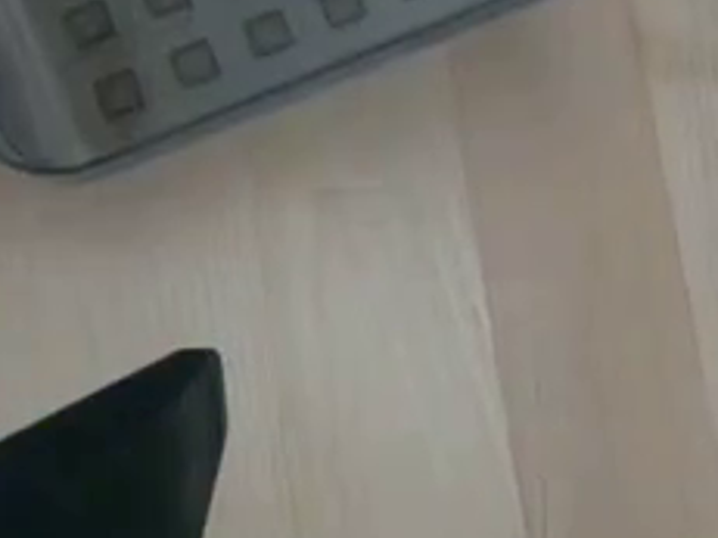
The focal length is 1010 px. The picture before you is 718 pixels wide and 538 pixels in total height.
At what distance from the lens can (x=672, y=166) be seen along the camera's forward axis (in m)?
0.233

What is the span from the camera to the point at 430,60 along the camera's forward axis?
23.1 centimetres

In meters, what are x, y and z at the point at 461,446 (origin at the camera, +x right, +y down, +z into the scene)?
(0.022, 0.038, 0.214)

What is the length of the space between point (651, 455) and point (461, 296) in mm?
55

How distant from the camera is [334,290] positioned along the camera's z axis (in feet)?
0.717

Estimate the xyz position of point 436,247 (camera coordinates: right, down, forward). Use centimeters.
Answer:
(1.8, -0.5, 22.3)

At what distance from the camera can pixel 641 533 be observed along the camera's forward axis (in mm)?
214

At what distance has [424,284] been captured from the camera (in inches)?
8.70

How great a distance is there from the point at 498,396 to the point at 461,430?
0.011 m

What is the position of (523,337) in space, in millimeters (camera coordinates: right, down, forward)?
(37, 15, 220)

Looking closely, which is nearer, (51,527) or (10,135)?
(51,527)

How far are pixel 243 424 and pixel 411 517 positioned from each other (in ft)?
0.130

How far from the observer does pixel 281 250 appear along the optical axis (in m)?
0.219

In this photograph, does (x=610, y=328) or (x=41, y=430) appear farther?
(x=610, y=328)

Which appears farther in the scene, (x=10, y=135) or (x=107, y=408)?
(x=10, y=135)

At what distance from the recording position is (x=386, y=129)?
22.7cm

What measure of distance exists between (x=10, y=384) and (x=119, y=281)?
1.12 inches

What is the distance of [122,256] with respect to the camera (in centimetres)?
21.5

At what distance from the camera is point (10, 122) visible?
0.210m

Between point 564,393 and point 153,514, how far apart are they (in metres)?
0.139
